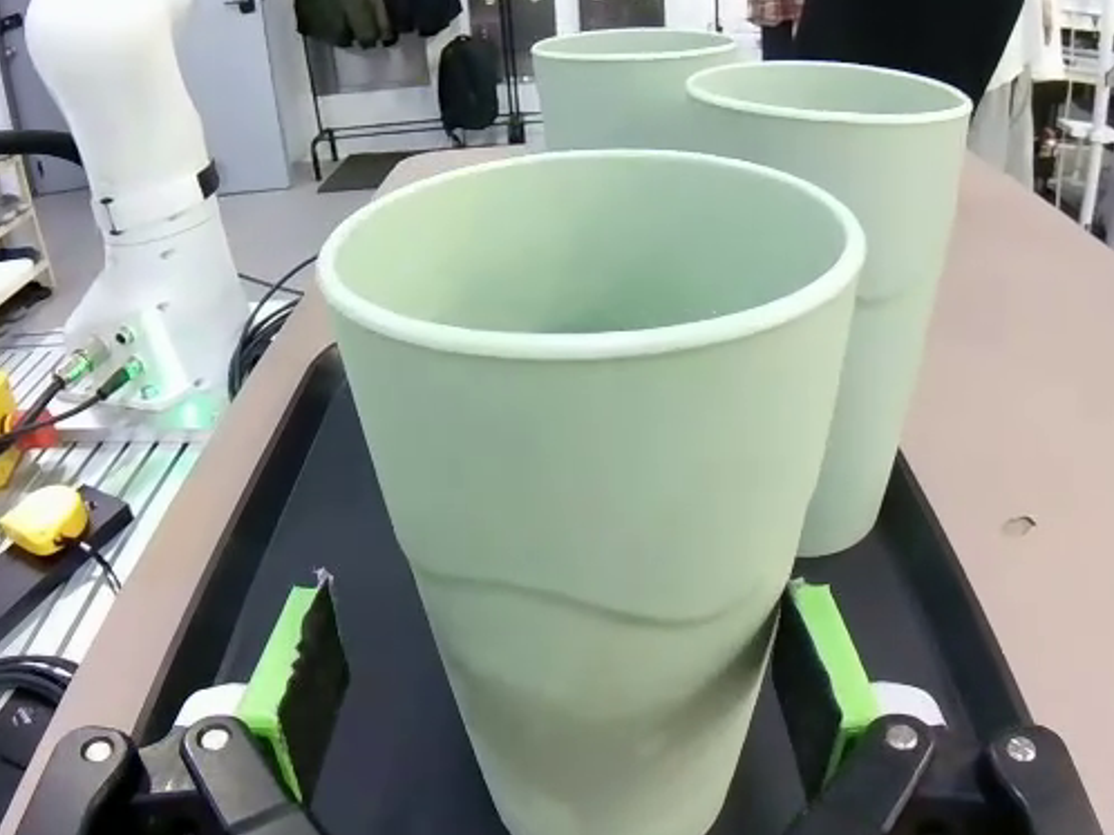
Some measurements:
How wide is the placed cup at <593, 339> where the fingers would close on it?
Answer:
approximately 6.9 cm
